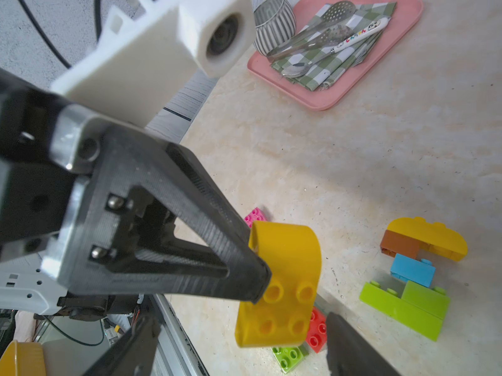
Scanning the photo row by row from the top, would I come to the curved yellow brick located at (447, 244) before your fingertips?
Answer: Yes.
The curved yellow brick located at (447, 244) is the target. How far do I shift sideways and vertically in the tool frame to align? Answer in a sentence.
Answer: Move the gripper 0.188 m right and 0.033 m down.
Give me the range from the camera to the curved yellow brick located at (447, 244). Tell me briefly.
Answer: Estimated at 0.194 m.
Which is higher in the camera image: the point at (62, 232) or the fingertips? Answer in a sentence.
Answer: The point at (62, 232) is higher in the camera image.
